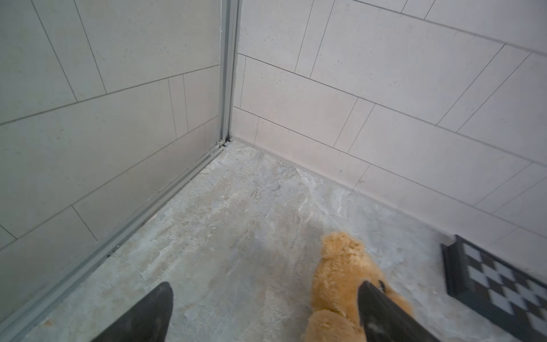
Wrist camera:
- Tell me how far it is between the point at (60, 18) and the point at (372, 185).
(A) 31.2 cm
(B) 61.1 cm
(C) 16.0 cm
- B
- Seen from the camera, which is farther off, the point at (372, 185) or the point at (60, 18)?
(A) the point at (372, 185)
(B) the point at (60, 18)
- A
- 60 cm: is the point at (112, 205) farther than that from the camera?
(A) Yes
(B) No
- B
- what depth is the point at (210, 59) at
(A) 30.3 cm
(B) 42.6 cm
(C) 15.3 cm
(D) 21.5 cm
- B
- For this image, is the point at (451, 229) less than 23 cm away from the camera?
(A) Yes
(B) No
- B
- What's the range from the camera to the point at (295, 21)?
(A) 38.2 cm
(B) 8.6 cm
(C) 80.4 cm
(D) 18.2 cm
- A
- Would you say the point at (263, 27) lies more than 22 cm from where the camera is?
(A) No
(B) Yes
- B
